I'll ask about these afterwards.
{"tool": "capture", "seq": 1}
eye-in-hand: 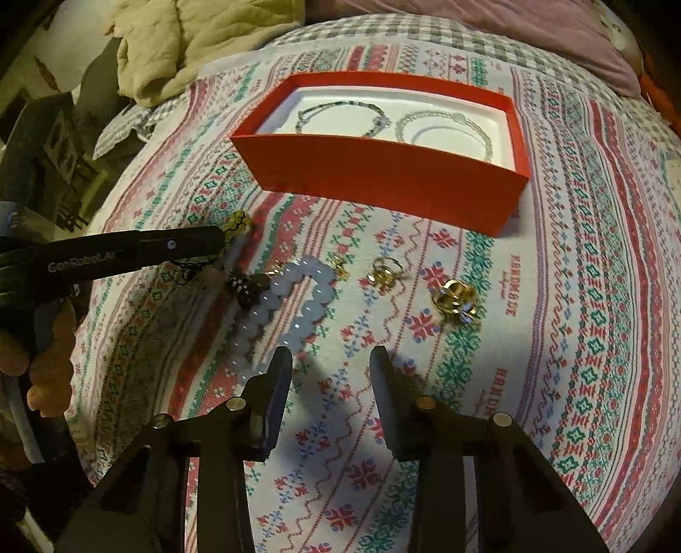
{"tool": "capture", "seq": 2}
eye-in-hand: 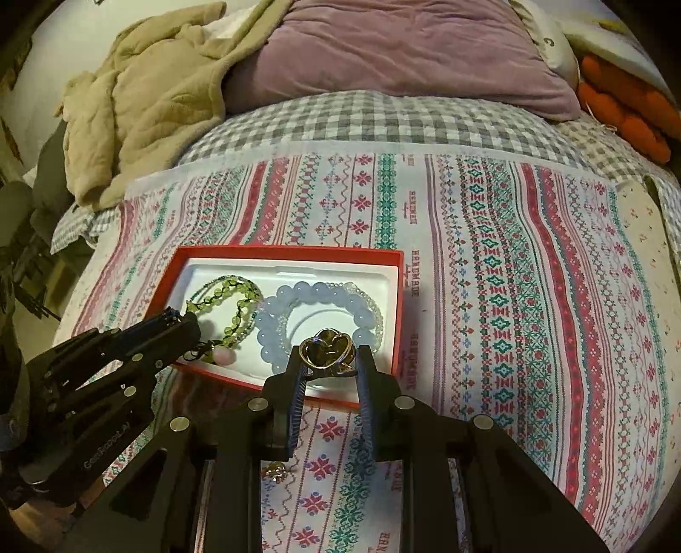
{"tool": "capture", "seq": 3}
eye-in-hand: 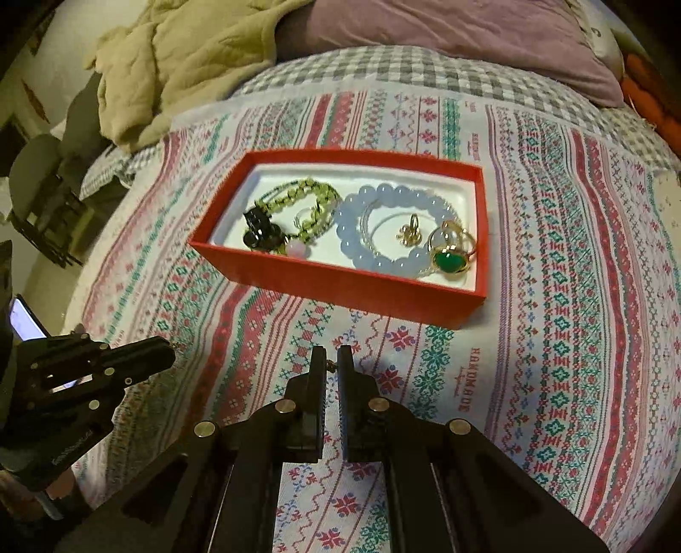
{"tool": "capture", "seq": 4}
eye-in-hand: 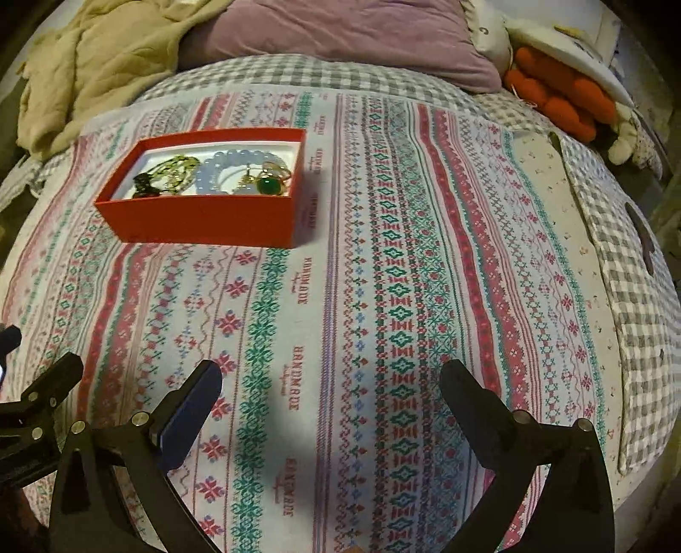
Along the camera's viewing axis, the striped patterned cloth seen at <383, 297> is 0.19 m out.
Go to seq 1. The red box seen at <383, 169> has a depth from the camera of 0.14 m.
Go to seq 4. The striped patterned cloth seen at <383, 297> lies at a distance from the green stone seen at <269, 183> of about 0.12 m.
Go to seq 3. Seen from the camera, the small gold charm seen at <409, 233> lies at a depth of 0.15 m.
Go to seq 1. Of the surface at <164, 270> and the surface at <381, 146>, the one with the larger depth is the surface at <164, 270>.
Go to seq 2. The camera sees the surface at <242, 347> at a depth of 0.16 m.
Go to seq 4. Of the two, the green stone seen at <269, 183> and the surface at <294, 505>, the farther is the green stone seen at <269, 183>.
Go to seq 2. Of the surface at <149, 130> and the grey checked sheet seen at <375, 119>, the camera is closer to the grey checked sheet seen at <375, 119>.
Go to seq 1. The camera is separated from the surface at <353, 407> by 0.13 m.
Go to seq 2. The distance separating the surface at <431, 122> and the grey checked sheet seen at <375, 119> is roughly 0.08 m.
